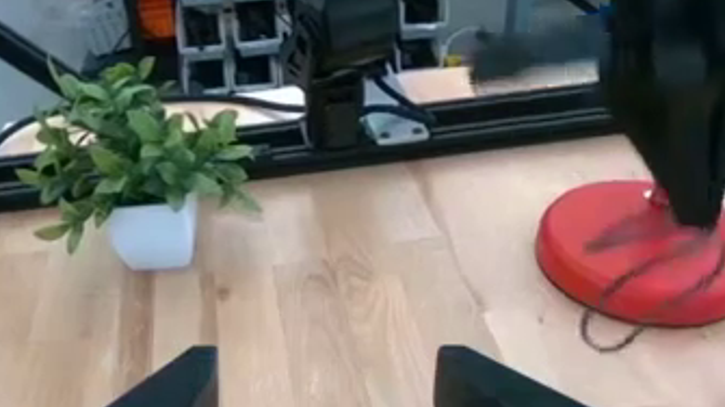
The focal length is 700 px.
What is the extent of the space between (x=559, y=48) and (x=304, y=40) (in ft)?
1.130

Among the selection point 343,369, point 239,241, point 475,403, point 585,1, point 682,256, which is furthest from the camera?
point 585,1

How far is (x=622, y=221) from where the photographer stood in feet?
1.801

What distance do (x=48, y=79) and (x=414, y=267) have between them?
327 millimetres

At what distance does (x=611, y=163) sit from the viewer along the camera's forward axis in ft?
2.171

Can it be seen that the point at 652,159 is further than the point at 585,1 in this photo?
No

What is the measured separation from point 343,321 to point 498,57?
0.261 m

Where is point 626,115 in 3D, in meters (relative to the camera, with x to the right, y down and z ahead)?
(0.115, -0.038, 0.334)

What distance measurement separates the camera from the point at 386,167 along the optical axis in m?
0.662

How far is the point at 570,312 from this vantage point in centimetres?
50.6

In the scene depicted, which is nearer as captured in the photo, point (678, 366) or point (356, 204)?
point (678, 366)

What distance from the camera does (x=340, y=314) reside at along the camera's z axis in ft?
1.649

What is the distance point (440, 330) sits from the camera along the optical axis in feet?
1.612

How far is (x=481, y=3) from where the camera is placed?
3.089m

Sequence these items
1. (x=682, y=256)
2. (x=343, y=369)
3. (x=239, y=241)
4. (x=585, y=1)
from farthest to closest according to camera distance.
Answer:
(x=585, y=1), (x=239, y=241), (x=682, y=256), (x=343, y=369)

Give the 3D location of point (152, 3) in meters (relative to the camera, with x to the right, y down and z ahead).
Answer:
(-0.729, -0.694, 2.395)

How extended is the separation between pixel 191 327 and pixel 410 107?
11.89 inches

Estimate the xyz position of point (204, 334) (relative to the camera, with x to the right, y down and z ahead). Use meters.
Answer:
(-0.113, 0.093, 0.486)

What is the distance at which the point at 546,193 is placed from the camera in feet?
2.053

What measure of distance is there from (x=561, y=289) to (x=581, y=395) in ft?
0.309

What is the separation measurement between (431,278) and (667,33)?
0.271 meters

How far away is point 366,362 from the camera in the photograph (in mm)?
466

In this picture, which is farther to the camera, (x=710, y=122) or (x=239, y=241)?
(x=239, y=241)
